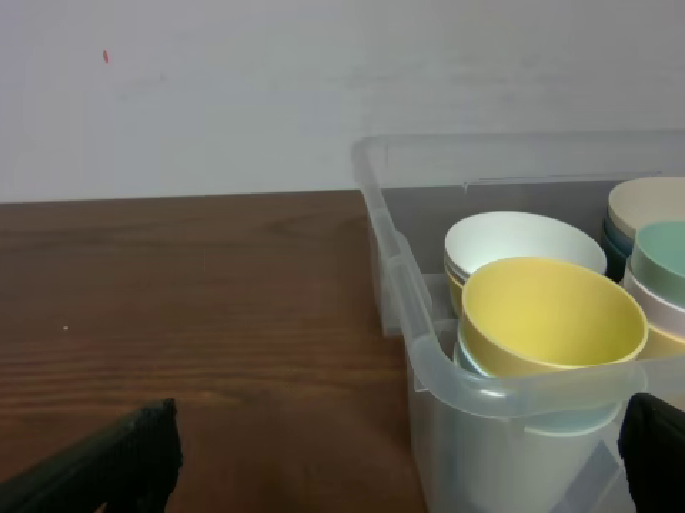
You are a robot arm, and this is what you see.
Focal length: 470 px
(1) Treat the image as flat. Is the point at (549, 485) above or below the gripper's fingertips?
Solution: Below
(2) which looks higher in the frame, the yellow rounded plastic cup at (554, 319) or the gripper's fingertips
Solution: The yellow rounded plastic cup at (554, 319)
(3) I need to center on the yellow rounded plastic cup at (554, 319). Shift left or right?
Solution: Right
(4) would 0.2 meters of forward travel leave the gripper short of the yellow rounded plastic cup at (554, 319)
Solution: No
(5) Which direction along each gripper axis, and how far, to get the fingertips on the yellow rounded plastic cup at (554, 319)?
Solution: Right: 0.080 meters, down: 0.054 meters and forward: 0.118 meters
